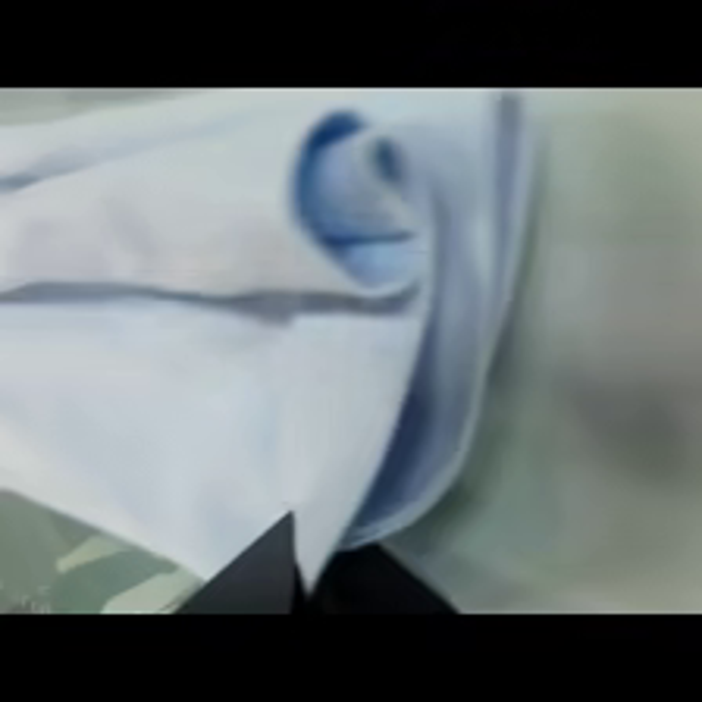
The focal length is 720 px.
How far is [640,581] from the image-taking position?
6.07 inches

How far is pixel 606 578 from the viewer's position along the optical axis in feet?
0.52

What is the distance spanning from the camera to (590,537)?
0.16 meters

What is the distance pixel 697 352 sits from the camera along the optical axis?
12.3cm

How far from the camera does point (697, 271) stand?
11.6 cm

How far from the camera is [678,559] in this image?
0.476 feet

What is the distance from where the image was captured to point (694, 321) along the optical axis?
0.395 ft
